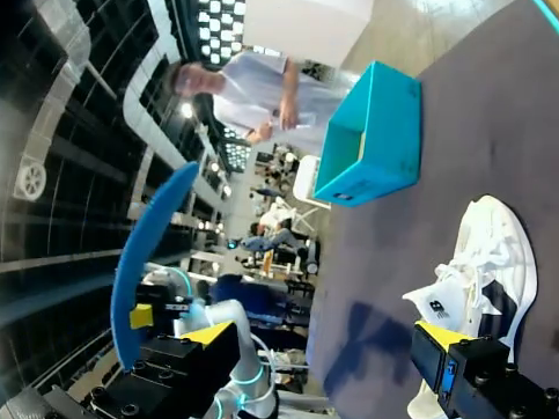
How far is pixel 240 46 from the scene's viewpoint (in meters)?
5.178

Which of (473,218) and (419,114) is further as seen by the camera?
(419,114)

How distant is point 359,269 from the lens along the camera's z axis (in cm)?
63.6

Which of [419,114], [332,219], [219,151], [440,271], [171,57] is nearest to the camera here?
[440,271]

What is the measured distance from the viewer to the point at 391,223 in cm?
52.5

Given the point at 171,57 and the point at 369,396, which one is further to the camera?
the point at 171,57

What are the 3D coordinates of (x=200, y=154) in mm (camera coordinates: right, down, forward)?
(-2349, -1631, 6825)

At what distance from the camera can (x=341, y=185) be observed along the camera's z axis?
602 millimetres

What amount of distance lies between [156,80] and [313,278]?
5533 millimetres

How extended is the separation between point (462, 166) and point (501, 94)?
0.507 feet

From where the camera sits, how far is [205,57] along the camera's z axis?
5.531m

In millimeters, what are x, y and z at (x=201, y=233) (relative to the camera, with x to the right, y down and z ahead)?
(-2225, 622, 6692)

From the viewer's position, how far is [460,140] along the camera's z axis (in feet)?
1.104

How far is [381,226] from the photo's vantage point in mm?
574

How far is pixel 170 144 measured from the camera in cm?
605.2

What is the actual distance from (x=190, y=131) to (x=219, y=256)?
12.147 feet

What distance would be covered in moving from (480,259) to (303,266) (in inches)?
146.67

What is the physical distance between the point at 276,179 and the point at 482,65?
572.8 cm

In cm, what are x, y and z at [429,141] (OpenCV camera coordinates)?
(30.7, -15.3, 43.0)

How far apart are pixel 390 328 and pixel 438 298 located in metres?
0.311

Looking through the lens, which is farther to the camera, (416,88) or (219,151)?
(219,151)

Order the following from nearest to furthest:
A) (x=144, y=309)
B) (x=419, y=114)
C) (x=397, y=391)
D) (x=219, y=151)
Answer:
(x=144, y=309) → (x=397, y=391) → (x=419, y=114) → (x=219, y=151)

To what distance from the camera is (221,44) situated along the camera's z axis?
16.753 ft
